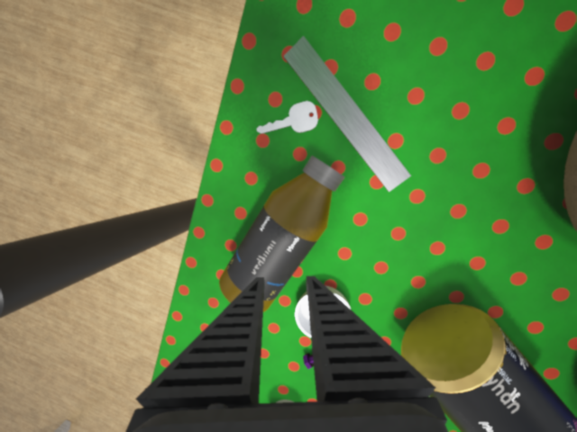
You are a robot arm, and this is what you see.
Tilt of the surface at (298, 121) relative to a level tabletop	0°
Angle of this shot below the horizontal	75°
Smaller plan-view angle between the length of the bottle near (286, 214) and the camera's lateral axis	58°
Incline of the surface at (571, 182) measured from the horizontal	70°
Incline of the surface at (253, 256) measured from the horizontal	22°
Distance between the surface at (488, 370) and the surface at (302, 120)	0.21 m
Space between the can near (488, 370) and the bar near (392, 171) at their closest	0.11 m
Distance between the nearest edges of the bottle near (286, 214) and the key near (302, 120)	0.03 m
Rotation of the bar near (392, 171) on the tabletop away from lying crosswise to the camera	50°
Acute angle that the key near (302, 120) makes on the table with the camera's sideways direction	13°
